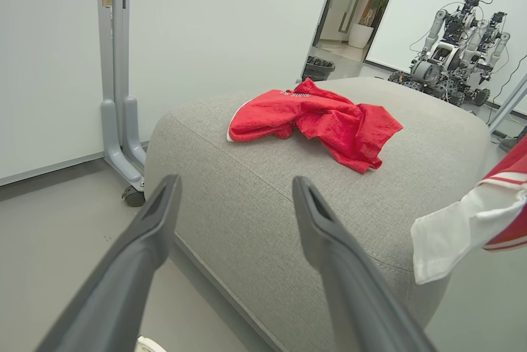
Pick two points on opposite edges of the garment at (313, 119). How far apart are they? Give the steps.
True size ~ 22.2 cm
Opposite edges: (245, 103), (388, 138)
Size in the image = sqrt((388 - 245)**2 + (138 - 103)**2) = 147 px
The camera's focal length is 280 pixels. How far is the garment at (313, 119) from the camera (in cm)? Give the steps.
Distance = focal length * true size / size in the image = 280 * 22.2 / 147 = 42.3 cm
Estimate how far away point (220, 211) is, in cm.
43.9
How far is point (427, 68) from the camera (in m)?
2.212
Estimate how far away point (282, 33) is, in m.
1.157
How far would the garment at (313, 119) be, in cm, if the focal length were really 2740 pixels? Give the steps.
Distance = focal length * true size / size in the image = 2740 * 22.2 / 147 = 413.8 cm
